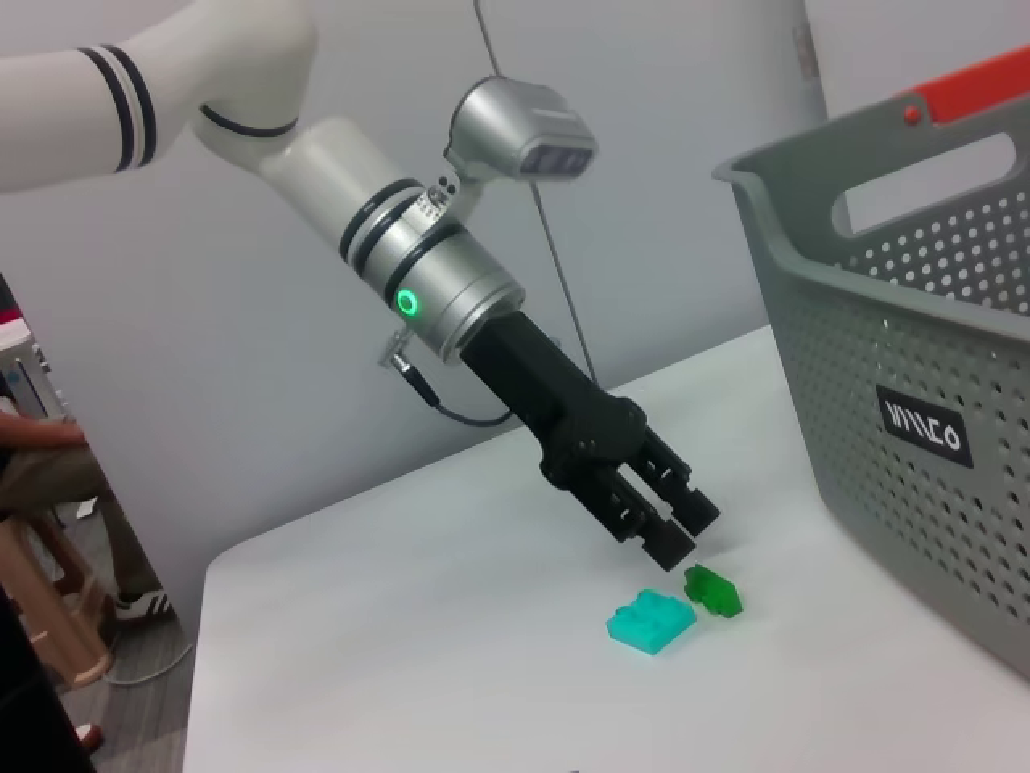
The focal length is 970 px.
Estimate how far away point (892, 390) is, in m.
0.382
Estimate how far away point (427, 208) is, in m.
0.497
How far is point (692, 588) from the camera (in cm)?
49.7
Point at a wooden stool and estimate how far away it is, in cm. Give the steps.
Pixel: (70, 644)
Endpoints: (15, 518), (100, 676)
Size in the image = sqrt((100 - 15)^2 + (676 - 518)^2) = 179 px
Real size ≈ 49.0 cm
Distance = focal length * real size / size in the image = 970 * 49.0 / 179 = 265.5 cm
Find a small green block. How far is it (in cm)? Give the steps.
Pixel: (713, 591)
Endpoints: (684, 573), (741, 611)
Size in the image = sqrt((741 - 684)^2 + (611 - 573)^2) = 69 px
Real size ≈ 3.5 cm
Distance = focal length * real size / size in the image = 970 * 3.5 / 69 = 49.2 cm
